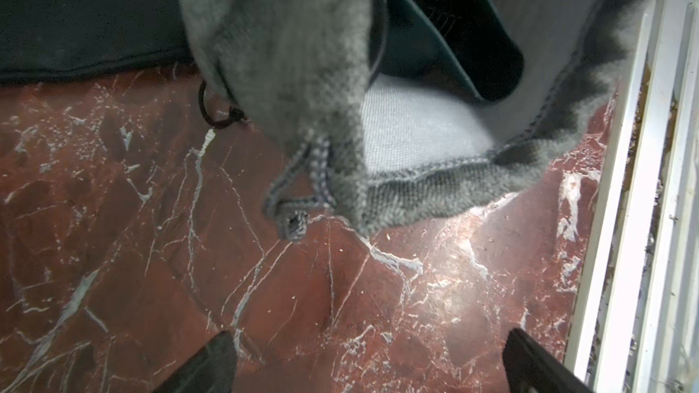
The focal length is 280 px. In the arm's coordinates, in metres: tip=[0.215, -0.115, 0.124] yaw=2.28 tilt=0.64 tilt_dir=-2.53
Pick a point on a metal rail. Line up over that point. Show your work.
Metal rail: pixel (664, 194)
Spot straight below the gripper: (359, 284)
Offset right in the picture: about 0.256 m
Offset up in the picture: about 0.062 m
Picture right, in the arm's axes = (cos(yaw), sin(yaw)) = (cos(2.28), sin(2.28)) = (-0.651, 0.759)
Picture up, in the arm's axes = (-sin(yaw), cos(yaw)) = (-0.759, -0.651)
Move = offset right * picture right + offset up * picture up = 0.256 * (-0.651, 0.759) + 0.062 * (-0.759, -0.651) = (-0.214, 0.154) m
New position = tip + move = (0.215, -0.115) + (-0.214, 0.154) = (0.001, 0.039) m
Length of the move = sqrt((-0.214)^2 + 0.154^2) = 0.264 m
Lined up already (within 0.02 m)? 0.264 >= 0.02, so no
